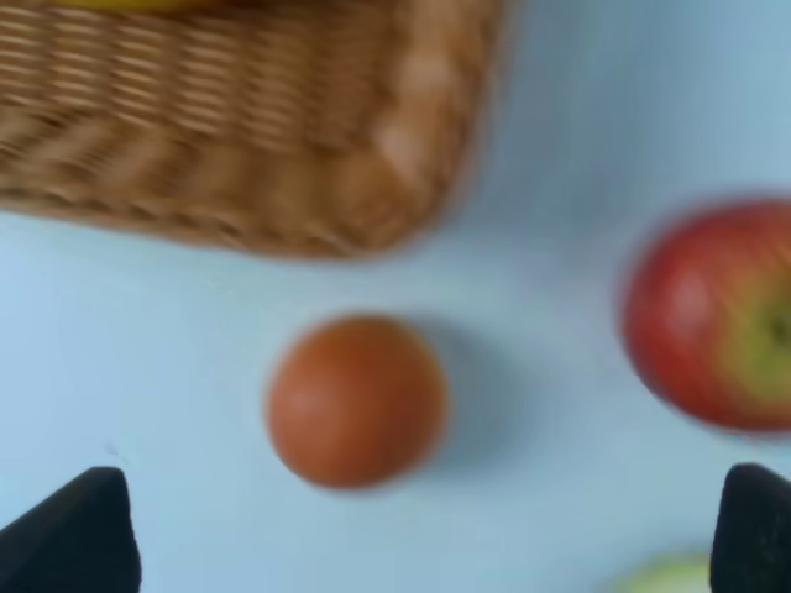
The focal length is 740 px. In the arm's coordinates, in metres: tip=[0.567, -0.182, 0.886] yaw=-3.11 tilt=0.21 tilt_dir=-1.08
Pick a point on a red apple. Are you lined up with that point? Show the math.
Red apple: pixel (707, 309)
Going straight down, the gripper lands at: (445, 291)
Gap right in the picture: about 0.075 m
Gap up in the picture: about 0.009 m, ignoring height (the point only appears below the landing spot because of the viewpoint)
Picture right, in the arm's axes = (cos(yaw), sin(yaw)) = (cos(-3.11), sin(-3.11)) = (-1.000, -0.032)
Picture up, in the arm's axes = (-sin(yaw), cos(yaw)) = (0.032, -1.000)
Move = gap right * picture right + gap up * picture up = 0.075 * (-1.000, -0.032) + 0.009 * (0.032, -1.000) = (-0.075, -0.011) m
Goal = tip + move = (0.567, -0.182) + (-0.075, -0.011) = (0.492, -0.193) m
Length of the move = sqrt((-0.075)^2 + (-0.011)^2) = 0.076 m
Lined up (within 0.02 m)? 0.076 >= 0.02, so no
